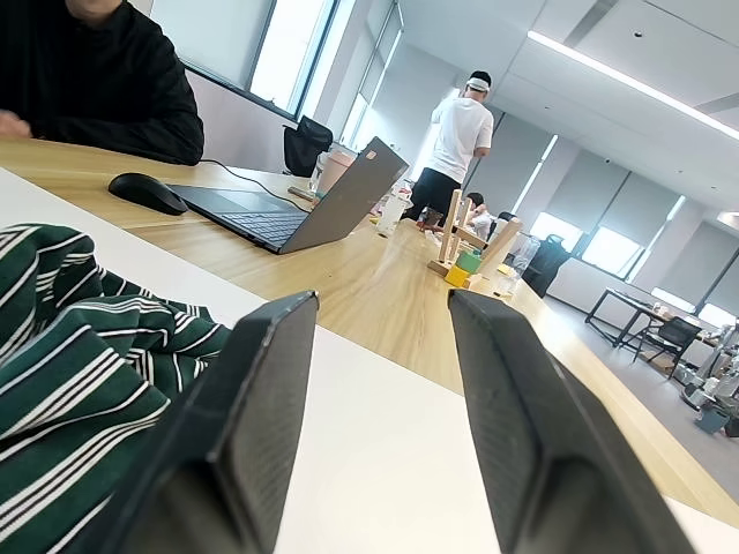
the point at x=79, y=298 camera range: 0.218 m
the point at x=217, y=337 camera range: 0.249 m
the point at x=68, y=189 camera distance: 0.445 m
